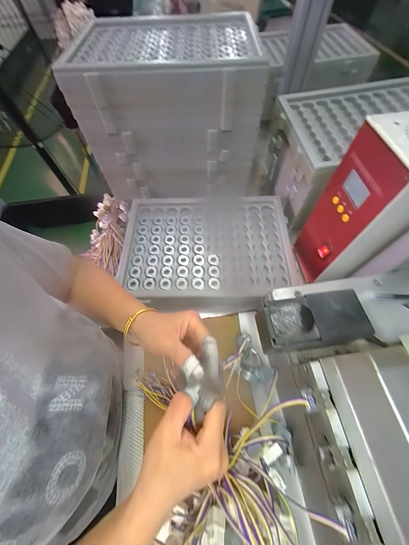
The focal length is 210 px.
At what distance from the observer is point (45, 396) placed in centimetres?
18.7

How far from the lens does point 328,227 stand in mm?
383

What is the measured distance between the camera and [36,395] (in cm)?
18.3

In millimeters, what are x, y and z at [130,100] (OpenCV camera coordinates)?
(-146, -342, 417)

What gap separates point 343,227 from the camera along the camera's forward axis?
347mm

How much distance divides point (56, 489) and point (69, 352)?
0.105 meters

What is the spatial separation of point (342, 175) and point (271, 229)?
21.1cm

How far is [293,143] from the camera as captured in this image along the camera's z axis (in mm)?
487

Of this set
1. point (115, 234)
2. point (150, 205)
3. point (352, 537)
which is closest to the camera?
point (352, 537)

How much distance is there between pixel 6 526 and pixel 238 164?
65.4 cm

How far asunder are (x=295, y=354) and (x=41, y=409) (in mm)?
279

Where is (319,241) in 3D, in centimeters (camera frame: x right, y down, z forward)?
(22.5, -6.1, 41.3)

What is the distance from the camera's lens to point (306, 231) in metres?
0.480

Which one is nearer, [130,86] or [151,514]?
[151,514]

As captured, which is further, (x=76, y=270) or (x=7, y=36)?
(x=7, y=36)

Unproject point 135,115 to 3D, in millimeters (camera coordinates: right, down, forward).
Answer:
(-144, -329, 438)

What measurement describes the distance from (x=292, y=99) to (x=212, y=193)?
0.320m

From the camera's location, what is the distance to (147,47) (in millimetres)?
454

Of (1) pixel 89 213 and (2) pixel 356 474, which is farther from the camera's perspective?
(1) pixel 89 213

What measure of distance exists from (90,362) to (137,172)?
19.56 inches

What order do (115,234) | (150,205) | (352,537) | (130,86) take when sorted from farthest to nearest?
(115,234) → (150,205) → (130,86) → (352,537)

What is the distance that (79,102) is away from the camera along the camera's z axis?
0.422m

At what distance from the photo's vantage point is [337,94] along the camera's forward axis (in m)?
0.565
